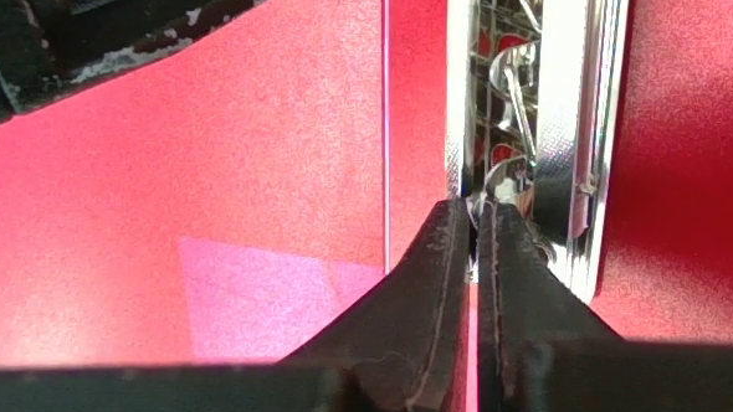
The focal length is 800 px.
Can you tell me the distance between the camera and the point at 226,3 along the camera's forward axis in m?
0.096

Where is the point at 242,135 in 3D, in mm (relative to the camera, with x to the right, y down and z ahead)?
(-31, -19, 212)

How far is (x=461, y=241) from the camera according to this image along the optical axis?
12.0 centimetres

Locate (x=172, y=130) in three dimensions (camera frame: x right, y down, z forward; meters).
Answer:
(-0.054, -0.022, 0.235)

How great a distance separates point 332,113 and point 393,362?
112 millimetres

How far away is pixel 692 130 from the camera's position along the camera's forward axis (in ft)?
0.388

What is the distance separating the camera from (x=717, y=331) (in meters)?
0.129

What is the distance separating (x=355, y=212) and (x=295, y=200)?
0.022m

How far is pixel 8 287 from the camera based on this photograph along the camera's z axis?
350 millimetres

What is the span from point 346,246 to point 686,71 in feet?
0.341

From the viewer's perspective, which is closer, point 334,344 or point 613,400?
point 613,400

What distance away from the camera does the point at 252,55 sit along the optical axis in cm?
19.7

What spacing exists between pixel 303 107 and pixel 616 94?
85mm

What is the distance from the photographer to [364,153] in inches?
7.08

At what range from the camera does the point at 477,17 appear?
5.28 inches

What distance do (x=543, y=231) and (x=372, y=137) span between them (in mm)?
50

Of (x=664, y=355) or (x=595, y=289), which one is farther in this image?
(x=595, y=289)

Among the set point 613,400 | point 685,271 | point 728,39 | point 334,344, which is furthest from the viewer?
point 685,271

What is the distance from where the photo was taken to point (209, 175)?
0.231 metres

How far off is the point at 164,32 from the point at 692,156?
3.13 inches

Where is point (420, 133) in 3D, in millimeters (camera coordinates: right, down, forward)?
(11, -15, 163)

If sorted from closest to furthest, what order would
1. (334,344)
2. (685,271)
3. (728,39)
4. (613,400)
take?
(613,400) < (334,344) < (728,39) < (685,271)
